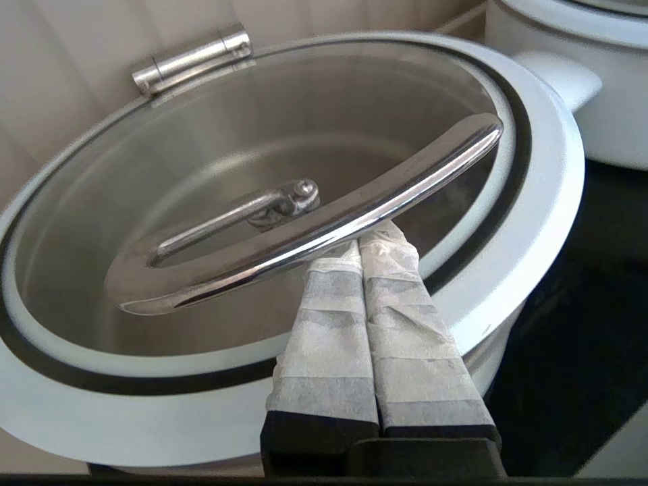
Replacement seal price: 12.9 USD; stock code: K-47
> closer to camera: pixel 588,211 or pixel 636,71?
pixel 636,71
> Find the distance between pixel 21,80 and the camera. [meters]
0.364 m
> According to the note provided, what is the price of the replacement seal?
The replacement seal is priced at 12.9 USD.
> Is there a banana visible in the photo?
No, there is no banana visible in the photo.
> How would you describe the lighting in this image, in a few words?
Soft and somewhat dim, with reflections.
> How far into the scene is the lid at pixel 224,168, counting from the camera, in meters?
0.391 m
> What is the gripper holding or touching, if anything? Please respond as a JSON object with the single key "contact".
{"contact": "curved metal handle"}
